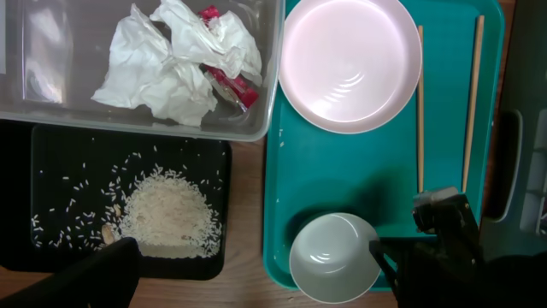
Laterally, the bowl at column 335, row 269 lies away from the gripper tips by three inches right.
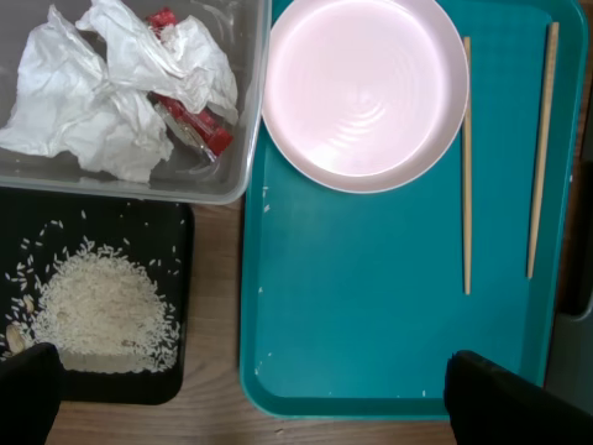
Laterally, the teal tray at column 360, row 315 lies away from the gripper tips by four inches right.
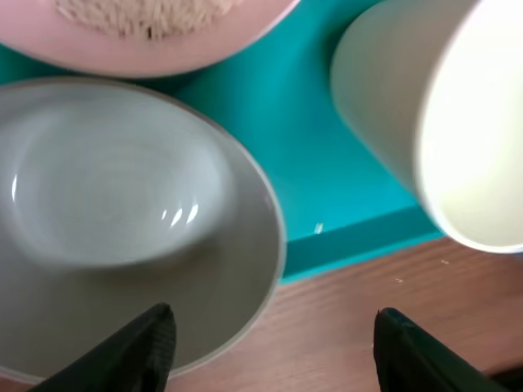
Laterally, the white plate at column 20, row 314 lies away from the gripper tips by four inches left.
